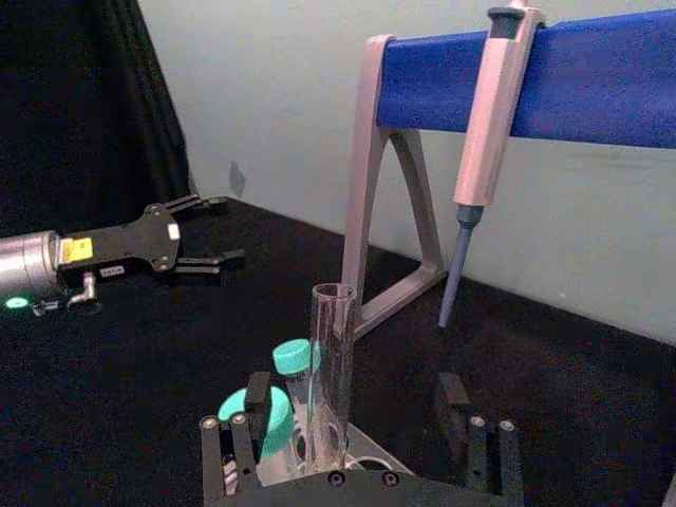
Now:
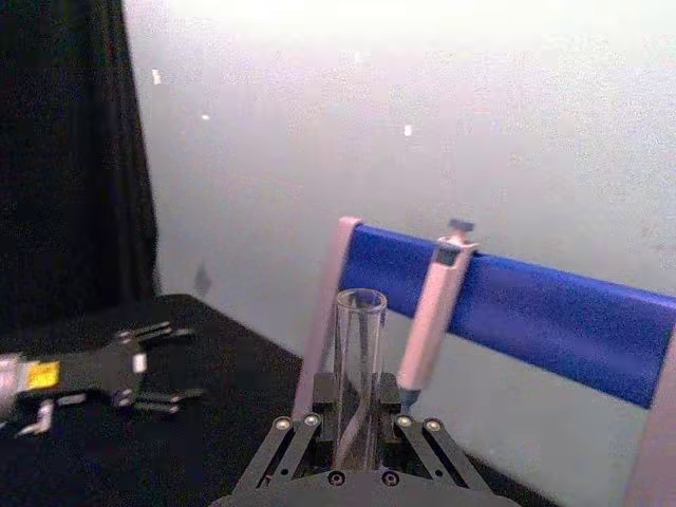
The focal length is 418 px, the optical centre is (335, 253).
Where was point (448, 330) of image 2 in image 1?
[510, 132]
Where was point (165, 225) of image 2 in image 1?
[189, 127]
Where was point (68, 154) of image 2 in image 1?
[76, 59]
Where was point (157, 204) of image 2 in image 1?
[178, 105]
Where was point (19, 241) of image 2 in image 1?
[49, 156]
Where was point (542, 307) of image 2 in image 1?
[636, 69]
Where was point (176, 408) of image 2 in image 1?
[219, 269]
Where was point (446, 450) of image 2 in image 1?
on the gripper
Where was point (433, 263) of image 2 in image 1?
[489, 42]
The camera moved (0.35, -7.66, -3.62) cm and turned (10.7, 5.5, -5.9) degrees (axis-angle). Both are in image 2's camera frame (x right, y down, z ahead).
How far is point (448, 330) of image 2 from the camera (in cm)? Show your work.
Match in image 1: (510, 132)
Lens distortion: small
Without the rotation = (510, 132) rotated by (-10.7, -5.5, 5.9) degrees = (467, 231)
Shift in y = 231 - 330 = -99 px
Pixels from centre = 231 - 253 = -22 px
Depth = (focal length · move down - pixels from centre · move ahead) / shift = (418 · (-7.66) - (-22) · (-3.62)) / (-99) = (-3201.88 - 79.64) / (-99) = -3281.52 / (-99) = 33.1 cm
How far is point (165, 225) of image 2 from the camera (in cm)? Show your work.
Match in image 1: (189, 127)
Lens distortion: small
Without the rotation = (189, 127) rotated by (-10.7, -5.5, 5.9) degrees = (159, 189)
Shift in y = 189 - 225 = -36 px
Pixels from centre = 189 - 253 = -64 px
Depth = (focal length · move down - pixels from centre · move ahead) / shift = (418 · (-7.66) - (-64) · (-3.62)) / (-36) = (-3201.88 - 231.68) / (-36) = -3433.56 / (-36) = 95.4 cm
